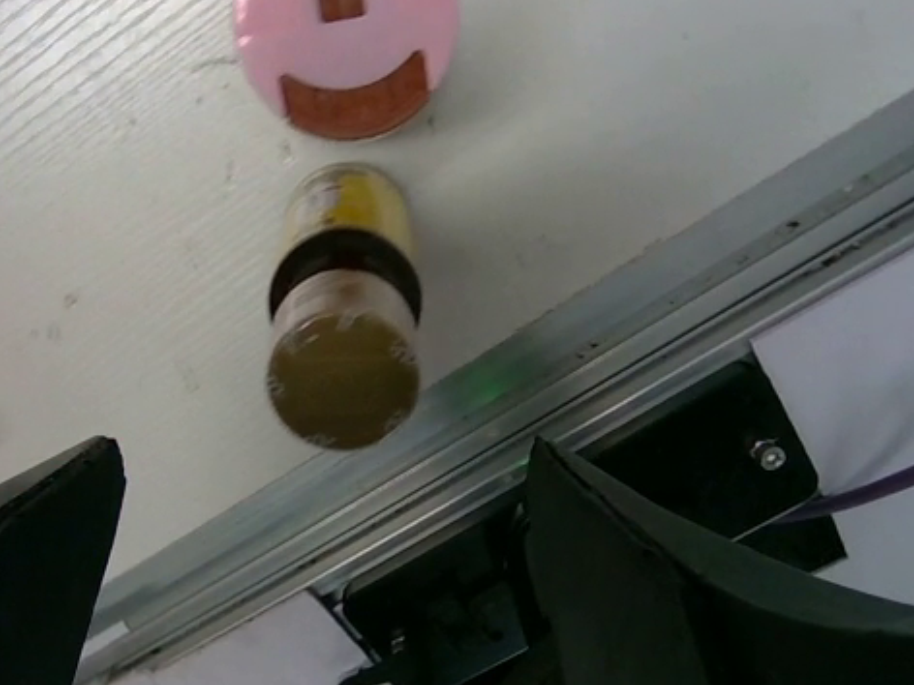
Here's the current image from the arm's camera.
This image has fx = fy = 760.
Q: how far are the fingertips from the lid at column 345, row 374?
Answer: 22 mm
